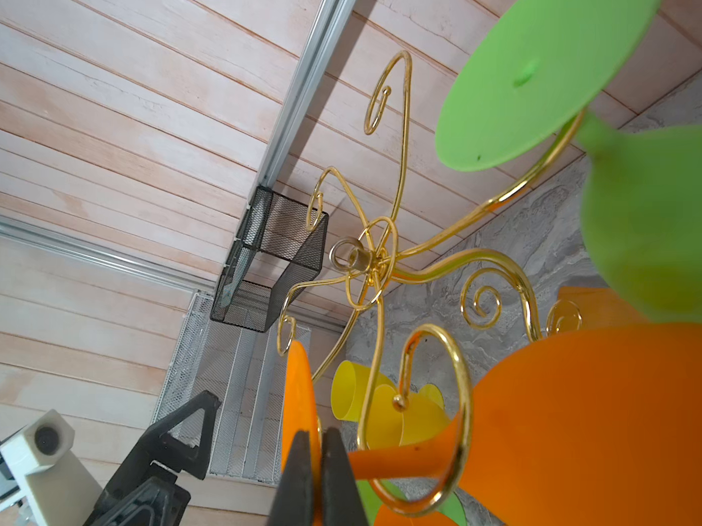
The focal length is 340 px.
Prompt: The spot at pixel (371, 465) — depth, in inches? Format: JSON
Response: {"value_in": 4.3}

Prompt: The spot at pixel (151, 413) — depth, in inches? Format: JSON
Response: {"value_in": 28.5}

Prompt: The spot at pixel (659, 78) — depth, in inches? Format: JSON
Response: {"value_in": 16.5}

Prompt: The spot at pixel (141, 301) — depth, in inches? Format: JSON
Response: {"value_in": 31.6}

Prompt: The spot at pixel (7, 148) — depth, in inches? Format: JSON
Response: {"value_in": 21.9}

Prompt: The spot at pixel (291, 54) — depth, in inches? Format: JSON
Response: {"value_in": 16.5}

